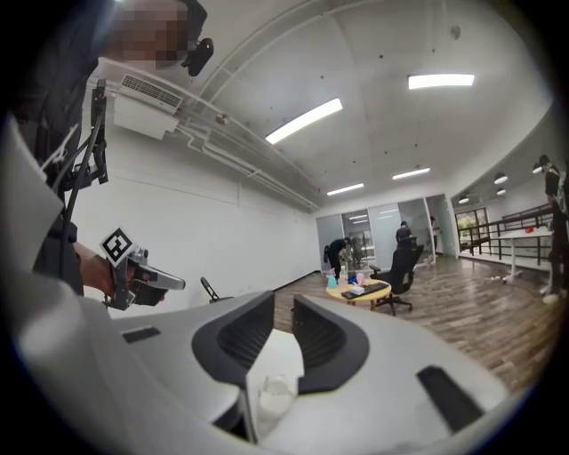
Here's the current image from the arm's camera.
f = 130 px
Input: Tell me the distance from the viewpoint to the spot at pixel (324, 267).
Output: 5.327 metres.
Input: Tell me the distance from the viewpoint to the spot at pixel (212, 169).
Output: 2.519 metres.
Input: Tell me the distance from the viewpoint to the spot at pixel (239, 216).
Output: 2.901 metres.
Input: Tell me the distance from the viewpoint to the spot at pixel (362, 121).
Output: 2.397 metres.
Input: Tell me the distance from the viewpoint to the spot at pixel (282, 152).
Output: 3.539 metres.
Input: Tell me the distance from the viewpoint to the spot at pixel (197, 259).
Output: 1.983 metres.
